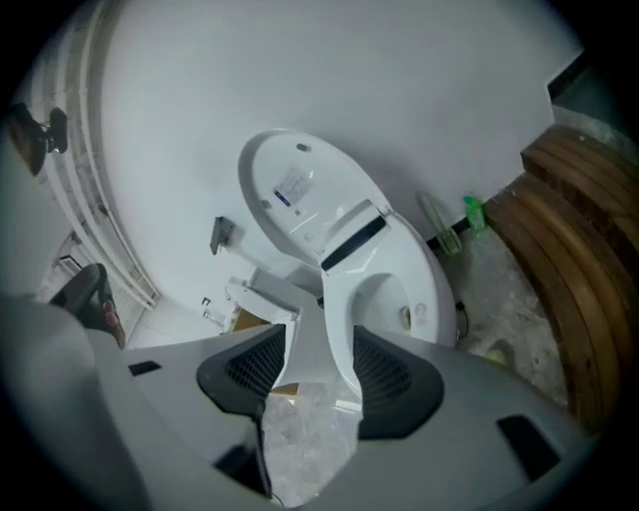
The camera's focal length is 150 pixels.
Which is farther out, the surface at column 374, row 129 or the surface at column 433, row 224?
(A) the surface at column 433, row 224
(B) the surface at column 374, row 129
A
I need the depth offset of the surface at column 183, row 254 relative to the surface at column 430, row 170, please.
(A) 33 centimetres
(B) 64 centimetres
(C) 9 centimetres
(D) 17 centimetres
B
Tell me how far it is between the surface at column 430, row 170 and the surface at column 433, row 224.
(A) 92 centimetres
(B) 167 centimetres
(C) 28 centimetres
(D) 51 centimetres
C
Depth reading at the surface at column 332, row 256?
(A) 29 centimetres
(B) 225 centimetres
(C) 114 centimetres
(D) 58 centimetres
D
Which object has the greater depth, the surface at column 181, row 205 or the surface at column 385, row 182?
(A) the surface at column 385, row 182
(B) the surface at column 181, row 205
B
